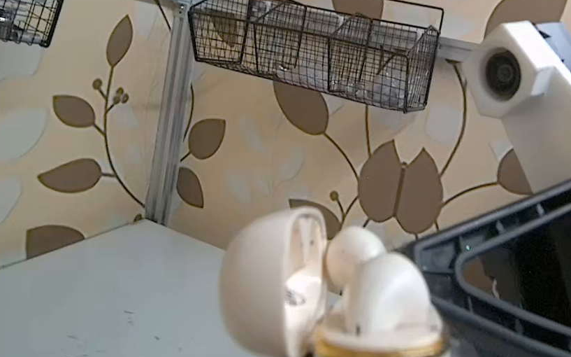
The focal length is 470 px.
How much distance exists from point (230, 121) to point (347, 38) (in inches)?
12.12

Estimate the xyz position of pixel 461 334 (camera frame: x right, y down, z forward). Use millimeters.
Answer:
(49, 39, 128)

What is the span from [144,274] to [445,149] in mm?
499

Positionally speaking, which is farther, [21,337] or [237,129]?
[237,129]

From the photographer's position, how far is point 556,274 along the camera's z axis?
5.90 inches

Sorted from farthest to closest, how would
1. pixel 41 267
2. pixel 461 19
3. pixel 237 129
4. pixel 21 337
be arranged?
1. pixel 237 129
2. pixel 41 267
3. pixel 461 19
4. pixel 21 337

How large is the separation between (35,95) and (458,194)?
2.132ft

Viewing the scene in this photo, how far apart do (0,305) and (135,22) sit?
438mm

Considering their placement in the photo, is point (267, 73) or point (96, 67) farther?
point (96, 67)

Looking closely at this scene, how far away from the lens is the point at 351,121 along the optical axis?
2.675ft

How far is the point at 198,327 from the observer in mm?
686

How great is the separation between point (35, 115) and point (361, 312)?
792mm

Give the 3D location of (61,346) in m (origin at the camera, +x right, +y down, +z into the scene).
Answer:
(-0.241, 0.169, 0.630)

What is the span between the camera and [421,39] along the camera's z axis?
668mm

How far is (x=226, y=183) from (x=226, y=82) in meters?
0.184

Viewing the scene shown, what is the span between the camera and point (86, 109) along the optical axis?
2.745 ft

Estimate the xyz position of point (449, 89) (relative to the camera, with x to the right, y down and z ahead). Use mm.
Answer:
(268, -135, 718)

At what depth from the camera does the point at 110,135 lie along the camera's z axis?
2.927 ft

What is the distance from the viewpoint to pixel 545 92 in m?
0.179

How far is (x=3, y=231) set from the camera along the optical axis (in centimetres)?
78.7

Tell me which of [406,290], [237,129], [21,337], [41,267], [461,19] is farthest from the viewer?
[237,129]

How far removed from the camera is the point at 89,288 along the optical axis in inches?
29.35
